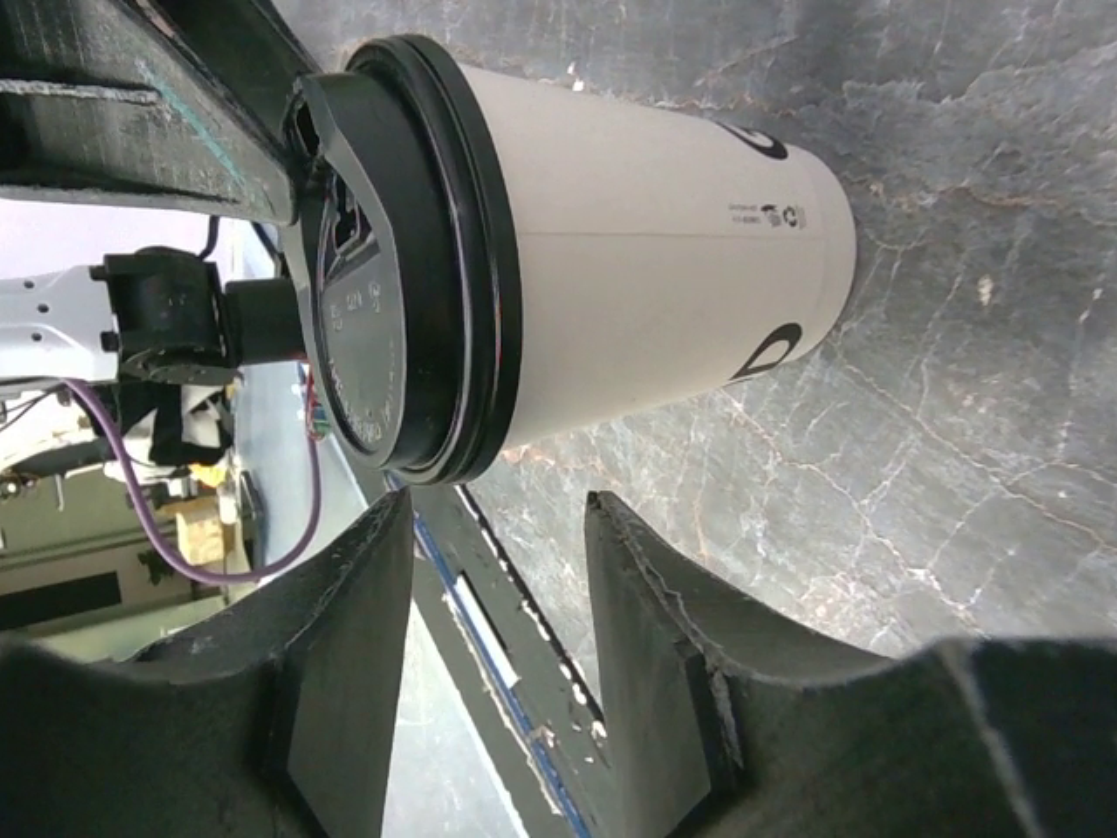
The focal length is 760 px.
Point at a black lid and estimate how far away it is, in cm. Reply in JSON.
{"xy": [404, 252], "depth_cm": 12.2}
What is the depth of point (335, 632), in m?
0.080
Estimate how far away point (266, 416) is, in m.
0.803
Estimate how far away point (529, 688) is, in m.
0.371
